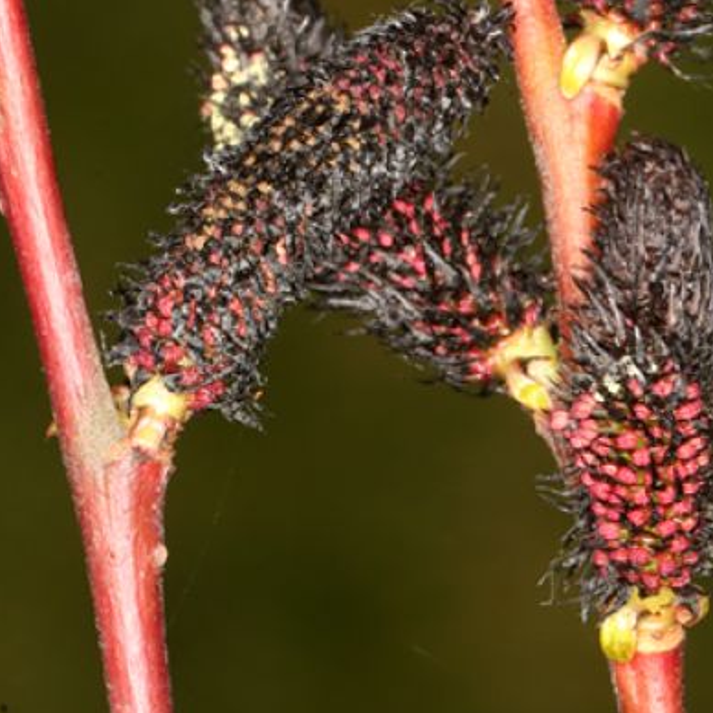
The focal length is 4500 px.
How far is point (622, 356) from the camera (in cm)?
24.4
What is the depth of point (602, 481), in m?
0.25
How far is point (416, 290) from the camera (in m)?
0.26
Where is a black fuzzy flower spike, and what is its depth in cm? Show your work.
Location: (653, 409)
Endpoints: (649, 649), (653, 138)
Apparent size = √((653 − 649)² + (649 − 138)²) = 511 px
True size ≈ 2.8 cm
Distance = focal length × true size / apparent size = 4500 × 2.8 / 511 = 24.7 cm
